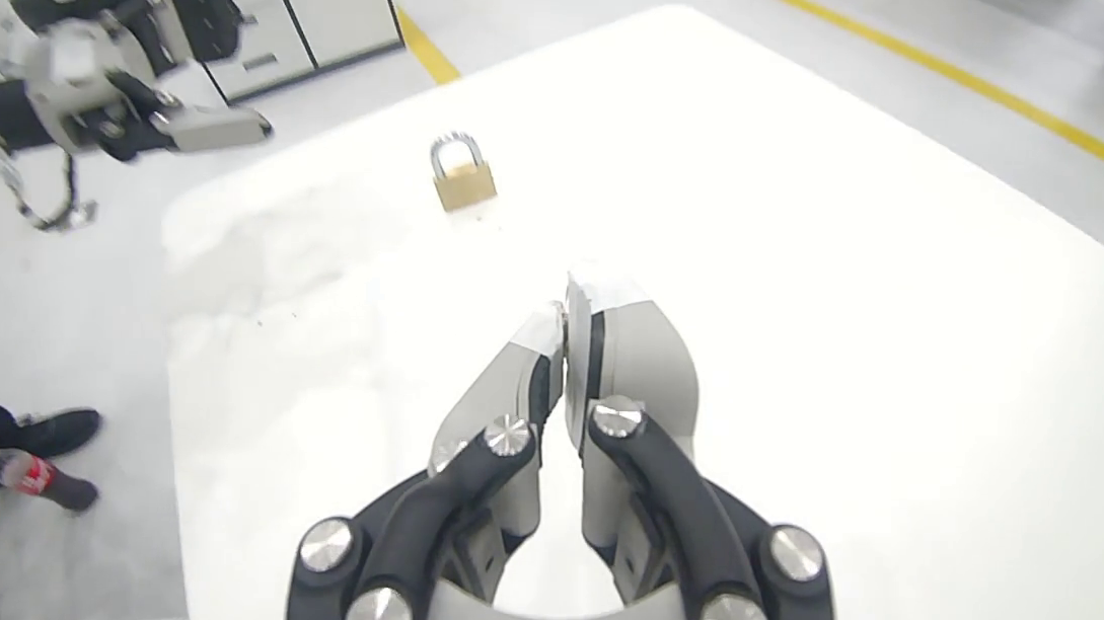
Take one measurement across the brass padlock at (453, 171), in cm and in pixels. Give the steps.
True size: about 4.3 cm
Opposite edges: (433, 178), (486, 160)
Apparent size = sqrt((486 - 433)^2 + (178 - 160)^2) = 56 px
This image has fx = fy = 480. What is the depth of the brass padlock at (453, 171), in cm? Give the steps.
Depth = focal length * true size / apparent size = 480 * 4.3 / 56 = 36.9 cm
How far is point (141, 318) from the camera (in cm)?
136.6
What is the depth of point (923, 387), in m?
0.258
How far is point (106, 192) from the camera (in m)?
1.771
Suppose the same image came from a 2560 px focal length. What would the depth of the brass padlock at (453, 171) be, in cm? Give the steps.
Depth = focal length * true size / apparent size = 2560 * 4.3 / 56 = 196.6 cm
